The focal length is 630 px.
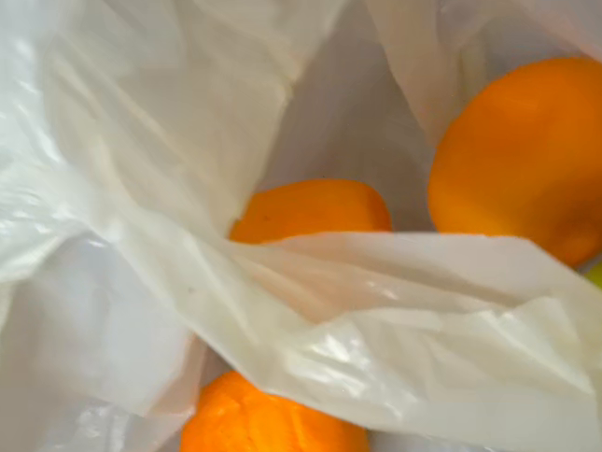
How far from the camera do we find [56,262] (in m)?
0.16

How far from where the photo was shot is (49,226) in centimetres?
14.4

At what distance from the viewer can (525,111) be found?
206mm

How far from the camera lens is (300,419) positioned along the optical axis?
21.6 cm

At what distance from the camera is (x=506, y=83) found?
21.3cm

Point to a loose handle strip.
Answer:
[469,333]

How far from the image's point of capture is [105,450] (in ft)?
0.67

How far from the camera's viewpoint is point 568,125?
20.1cm

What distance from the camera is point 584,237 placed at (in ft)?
0.69
